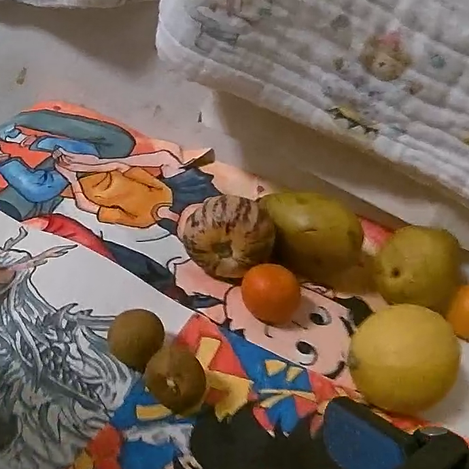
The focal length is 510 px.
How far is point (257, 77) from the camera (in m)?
0.287
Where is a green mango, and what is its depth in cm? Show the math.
Position in the image: (314, 234)
Opposite edges: (308, 191), (318, 283)
Size in the image = sqrt((318 - 308)**2 + (283 - 191)**2) = 93 px
True size ~ 5.8 cm
Depth = focal length * true size / size in the image = 510 * 5.8 / 93 = 31.8 cm
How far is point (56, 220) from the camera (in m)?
0.329
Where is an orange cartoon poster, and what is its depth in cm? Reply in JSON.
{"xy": [86, 163], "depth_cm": 38.0}
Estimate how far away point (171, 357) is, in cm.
22.7
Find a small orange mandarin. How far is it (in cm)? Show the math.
Position in the image: (271, 292)
Opposite edges: (243, 277), (298, 310)
Size in the image = sqrt((298 - 243)**2 + (310 - 277)**2) = 64 px
True size ~ 3.6 cm
Depth = focal length * true size / size in the image = 510 * 3.6 / 64 = 28.7 cm
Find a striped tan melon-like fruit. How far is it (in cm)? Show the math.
Position in the image: (227, 234)
Opposite edges: (190, 257), (267, 213)
Size in the image = sqrt((267 - 190)**2 + (257 - 213)**2) = 89 px
True size ~ 5.2 cm
Depth = focal length * true size / size in the image = 510 * 5.2 / 89 = 29.8 cm
